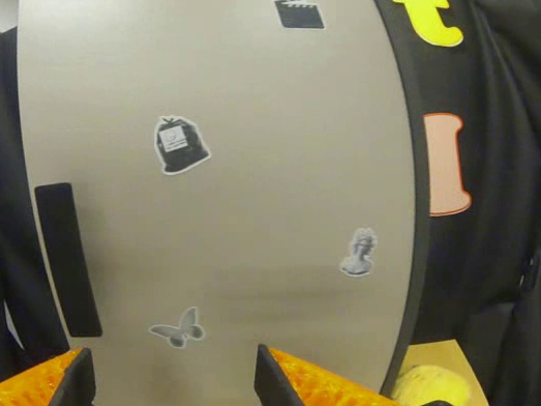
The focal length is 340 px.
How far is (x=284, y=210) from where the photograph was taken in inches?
11.51

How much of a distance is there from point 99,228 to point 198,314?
0.426 feet

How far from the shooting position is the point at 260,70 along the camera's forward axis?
0.881 ft

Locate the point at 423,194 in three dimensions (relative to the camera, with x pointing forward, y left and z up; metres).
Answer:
(0.336, -0.170, 0.012)

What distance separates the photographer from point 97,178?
0.250m

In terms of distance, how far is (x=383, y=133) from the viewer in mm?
309

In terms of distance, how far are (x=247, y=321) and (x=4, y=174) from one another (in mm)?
751

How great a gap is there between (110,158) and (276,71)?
6.65 inches

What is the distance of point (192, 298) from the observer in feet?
0.941

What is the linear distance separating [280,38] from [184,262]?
0.248 m

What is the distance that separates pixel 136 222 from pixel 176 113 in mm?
111

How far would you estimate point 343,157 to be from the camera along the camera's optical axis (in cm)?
29.8

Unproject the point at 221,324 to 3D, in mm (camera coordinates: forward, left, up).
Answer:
(299, 42, -134)

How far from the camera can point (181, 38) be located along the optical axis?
252 millimetres

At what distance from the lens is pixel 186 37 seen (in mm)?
252

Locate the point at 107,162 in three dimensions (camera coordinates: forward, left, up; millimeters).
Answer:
(251, 135, 41)

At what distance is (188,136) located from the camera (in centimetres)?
26.5

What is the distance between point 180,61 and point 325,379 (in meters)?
0.275
